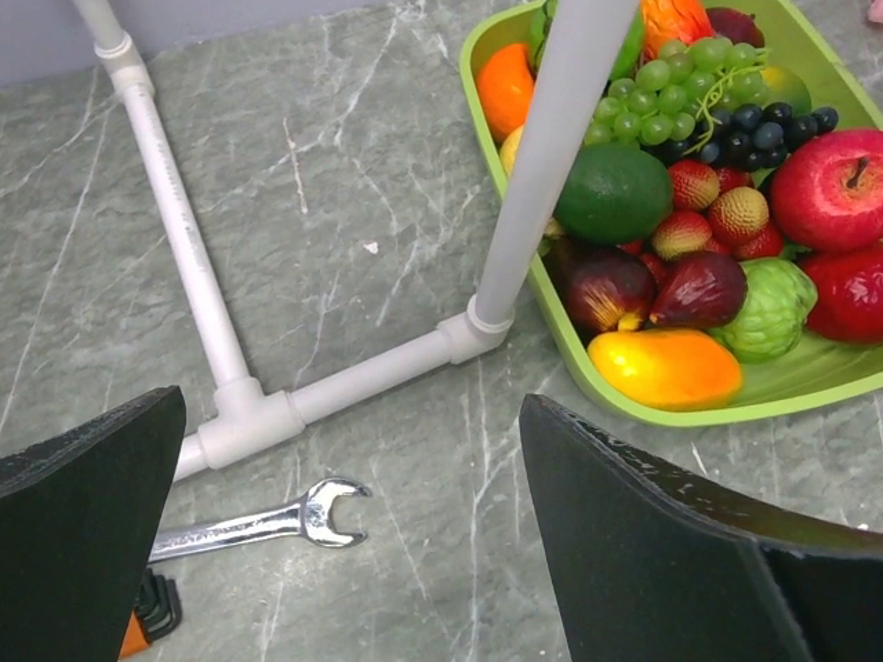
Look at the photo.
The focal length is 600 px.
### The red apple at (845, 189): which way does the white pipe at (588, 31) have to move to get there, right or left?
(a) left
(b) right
b

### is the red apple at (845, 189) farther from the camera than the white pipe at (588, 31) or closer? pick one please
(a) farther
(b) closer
a

